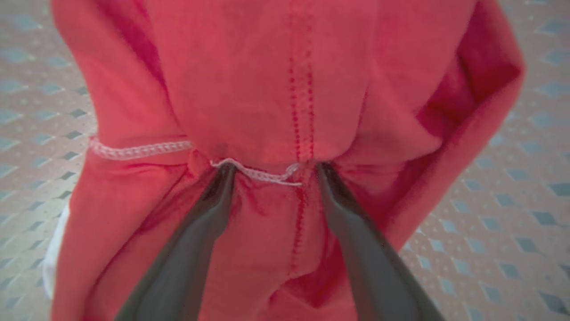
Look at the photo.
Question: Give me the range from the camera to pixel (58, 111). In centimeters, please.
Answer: 10.2

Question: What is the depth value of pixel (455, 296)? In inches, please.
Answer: 3.6

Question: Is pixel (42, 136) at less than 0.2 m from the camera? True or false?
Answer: True

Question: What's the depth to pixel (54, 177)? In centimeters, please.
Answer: 11.1

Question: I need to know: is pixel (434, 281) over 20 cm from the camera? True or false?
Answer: False

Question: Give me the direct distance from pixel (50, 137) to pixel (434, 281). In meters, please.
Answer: 0.203

